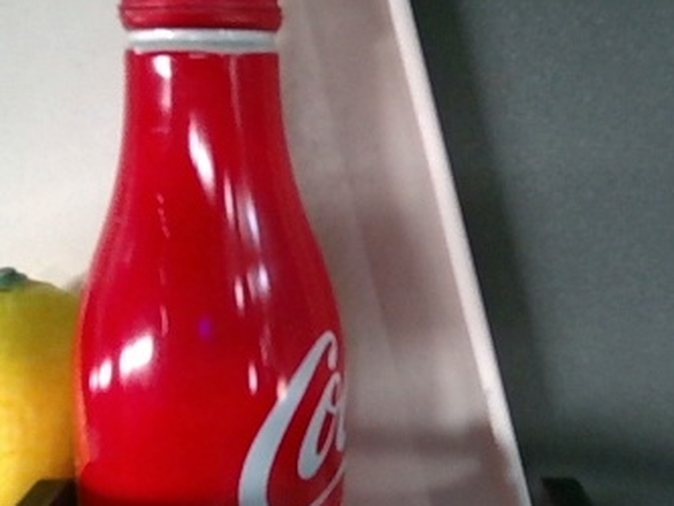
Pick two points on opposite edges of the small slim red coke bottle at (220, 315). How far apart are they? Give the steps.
Physical size ≈ 4.5 cm
Opposite edges: (81, 315), (339, 315)
Size in the image = 339 − 81 = 258 px
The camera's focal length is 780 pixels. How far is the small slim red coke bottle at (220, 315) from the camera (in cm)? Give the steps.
Depth = focal length × physical size / size in the image = 780 × 4.5 / 258 = 13.6 cm
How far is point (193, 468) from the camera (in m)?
0.129
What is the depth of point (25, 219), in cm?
20.2
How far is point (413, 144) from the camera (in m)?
0.167
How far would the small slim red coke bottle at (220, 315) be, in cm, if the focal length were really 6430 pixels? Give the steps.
Depth = focal length × physical size / size in the image = 6430 × 4.5 / 258 = 112.2 cm
